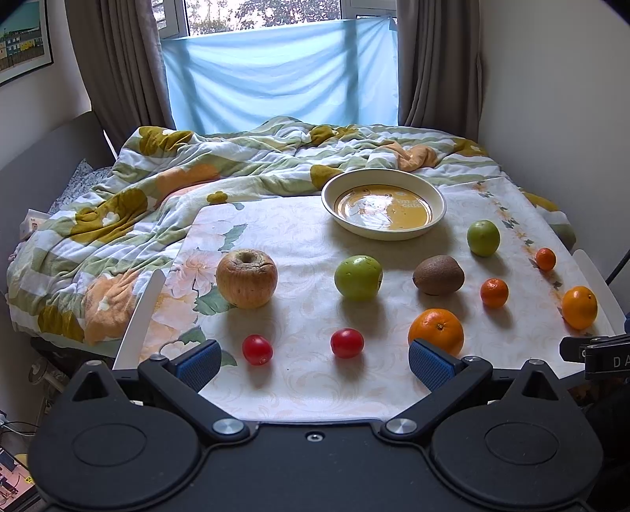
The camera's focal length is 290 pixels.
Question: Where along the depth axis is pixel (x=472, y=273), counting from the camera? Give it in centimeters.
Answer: approx. 35.9 cm

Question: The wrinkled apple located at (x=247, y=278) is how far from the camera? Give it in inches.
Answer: approx. 11.9 in

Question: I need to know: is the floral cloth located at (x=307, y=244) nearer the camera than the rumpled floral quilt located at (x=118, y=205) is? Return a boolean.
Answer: true

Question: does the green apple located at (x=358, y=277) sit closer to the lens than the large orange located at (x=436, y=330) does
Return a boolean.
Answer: false

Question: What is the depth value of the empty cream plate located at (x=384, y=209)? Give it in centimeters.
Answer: approx. 46.3 cm

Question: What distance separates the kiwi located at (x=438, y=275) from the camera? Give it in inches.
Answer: approx. 12.5 in

